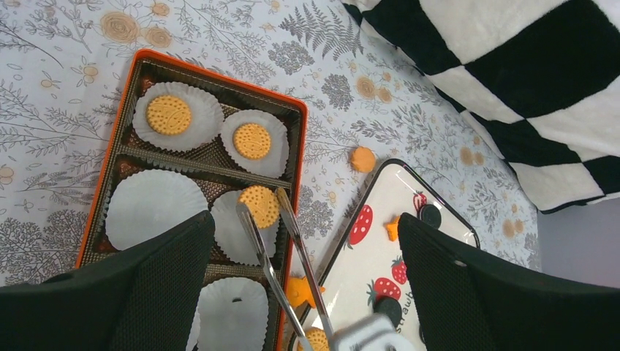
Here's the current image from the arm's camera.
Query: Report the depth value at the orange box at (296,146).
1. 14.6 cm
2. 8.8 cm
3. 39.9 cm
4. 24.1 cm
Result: 3
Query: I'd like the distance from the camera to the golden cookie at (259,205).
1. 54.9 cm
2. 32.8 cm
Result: 2
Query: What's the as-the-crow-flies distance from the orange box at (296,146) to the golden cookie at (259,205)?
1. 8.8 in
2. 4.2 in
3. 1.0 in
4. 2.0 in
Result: 2
